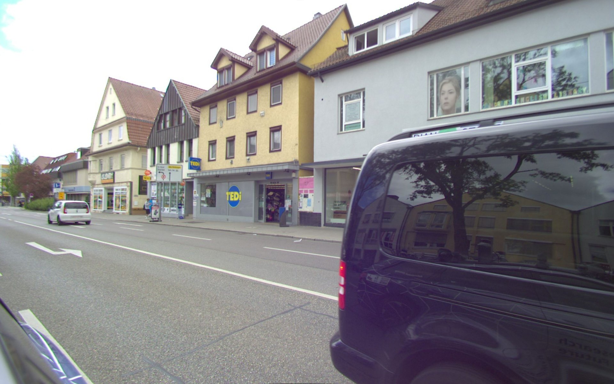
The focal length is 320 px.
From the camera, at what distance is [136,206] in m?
33.2

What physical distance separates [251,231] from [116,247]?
669 cm

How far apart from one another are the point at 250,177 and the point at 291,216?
4.14 metres

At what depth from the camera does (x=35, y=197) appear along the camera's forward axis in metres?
56.5

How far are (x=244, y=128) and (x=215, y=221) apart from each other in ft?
22.0

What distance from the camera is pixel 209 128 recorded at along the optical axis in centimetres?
2385

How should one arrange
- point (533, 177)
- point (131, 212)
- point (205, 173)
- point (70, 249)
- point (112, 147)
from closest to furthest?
point (533, 177) → point (70, 249) → point (205, 173) → point (131, 212) → point (112, 147)

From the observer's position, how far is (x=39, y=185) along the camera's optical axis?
5709cm

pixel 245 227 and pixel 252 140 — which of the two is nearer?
pixel 245 227

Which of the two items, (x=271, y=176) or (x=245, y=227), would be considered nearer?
(x=245, y=227)

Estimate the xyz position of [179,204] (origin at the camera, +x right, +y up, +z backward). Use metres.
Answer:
(-10.24, -1.06, -26.59)

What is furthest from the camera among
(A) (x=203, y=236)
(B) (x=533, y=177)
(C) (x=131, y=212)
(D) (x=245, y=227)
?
(C) (x=131, y=212)

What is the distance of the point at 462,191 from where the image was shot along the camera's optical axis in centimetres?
157

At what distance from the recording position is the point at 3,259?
8.04m

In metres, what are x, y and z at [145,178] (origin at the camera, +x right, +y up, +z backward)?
(-14.42, 1.08, -29.45)

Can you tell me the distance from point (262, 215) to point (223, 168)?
4.75 meters

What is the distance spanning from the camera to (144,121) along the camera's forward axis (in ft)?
114

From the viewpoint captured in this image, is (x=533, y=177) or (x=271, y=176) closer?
(x=533, y=177)

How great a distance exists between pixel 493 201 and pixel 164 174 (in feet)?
77.5

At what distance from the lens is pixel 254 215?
65.8 ft

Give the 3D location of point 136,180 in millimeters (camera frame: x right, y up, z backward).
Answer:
(-17291, 1041, -33242)

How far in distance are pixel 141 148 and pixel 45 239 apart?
23.1 metres

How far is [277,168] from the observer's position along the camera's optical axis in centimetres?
1754
